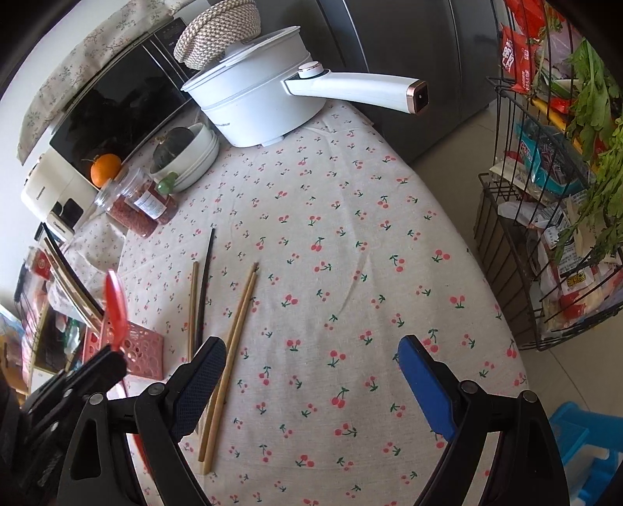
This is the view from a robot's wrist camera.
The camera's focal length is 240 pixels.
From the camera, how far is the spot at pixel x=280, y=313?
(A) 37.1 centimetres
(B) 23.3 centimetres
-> (B)
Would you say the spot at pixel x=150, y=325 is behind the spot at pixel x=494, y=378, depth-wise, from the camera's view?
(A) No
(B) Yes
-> (B)
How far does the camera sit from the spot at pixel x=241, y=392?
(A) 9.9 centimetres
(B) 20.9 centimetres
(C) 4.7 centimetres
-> (B)
